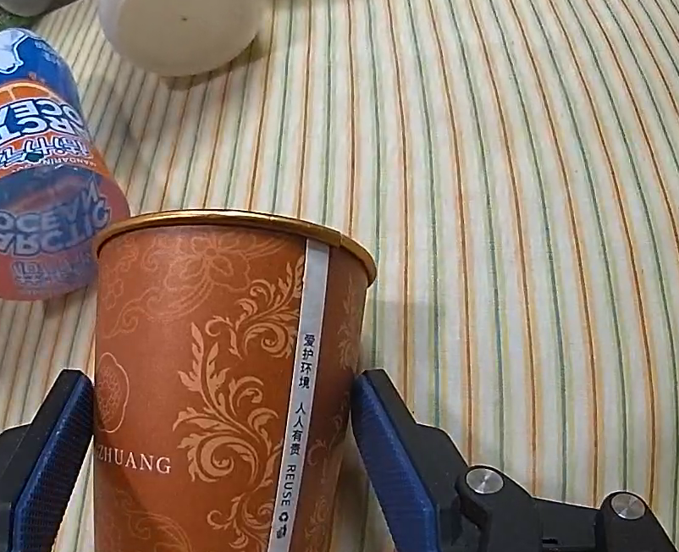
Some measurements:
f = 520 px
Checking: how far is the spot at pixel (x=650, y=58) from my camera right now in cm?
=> 17.2
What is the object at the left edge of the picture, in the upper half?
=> It is a drink bottle with a blue and orange label.
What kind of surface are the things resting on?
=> They are resting on a light cloth with thin coloured stripes.
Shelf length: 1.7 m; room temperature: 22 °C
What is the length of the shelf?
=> The shelf is 1.7 m long.
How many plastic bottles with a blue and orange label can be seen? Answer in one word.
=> One.
